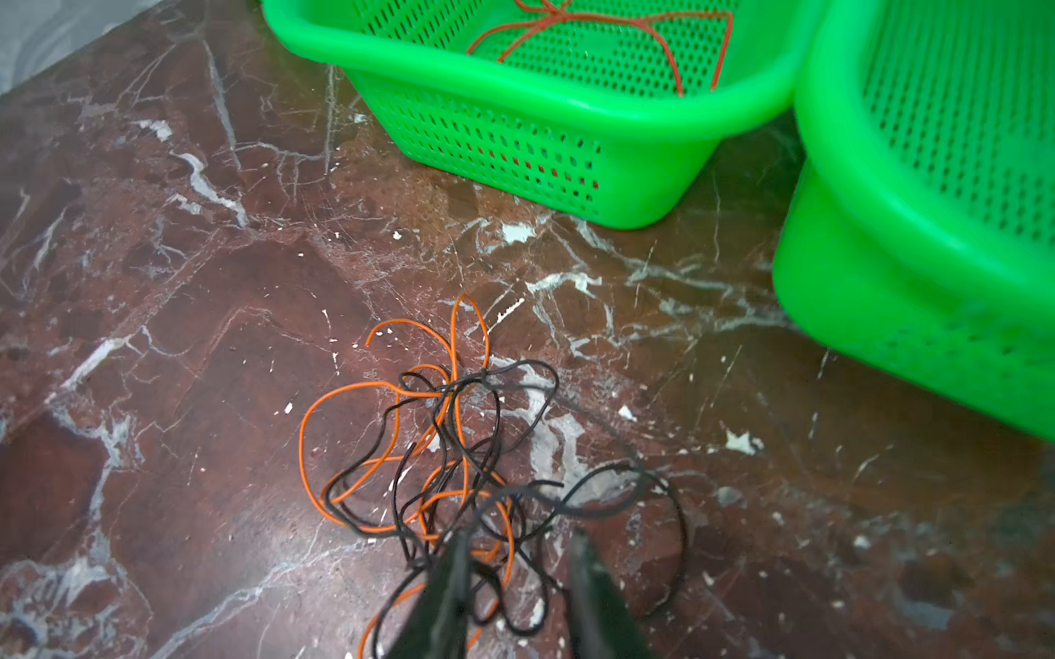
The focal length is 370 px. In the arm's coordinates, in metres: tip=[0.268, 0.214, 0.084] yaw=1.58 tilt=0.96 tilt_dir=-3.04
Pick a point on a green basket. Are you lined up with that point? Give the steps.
Green basket: pixel (914, 268)
Spot straight below the gripper: (532, 543)
Gap right in the picture: about 0.103 m
Gap up in the picture: about 0.055 m
Picture right, in the arm's axes = (cos(yaw), sin(yaw)) = (cos(1.58), sin(1.58)) = (-0.009, 1.000)
Picture up, in the arm's axes = (-sin(yaw), cos(yaw)) = (-1.000, -0.009)
Move = gap right * picture right + gap up * picture up = 0.103 * (-0.009, 1.000) + 0.055 * (-1.000, -0.009) = (-0.056, 0.103) m
New position = tip + move = (0.268, 0.214) + (-0.056, 0.103) = (0.212, 0.317) m
Distance to move = sqrt((-0.056)^2 + 0.103^2) = 0.117 m
Lined up (within 0.02 m)? 0.117 >= 0.02, so no
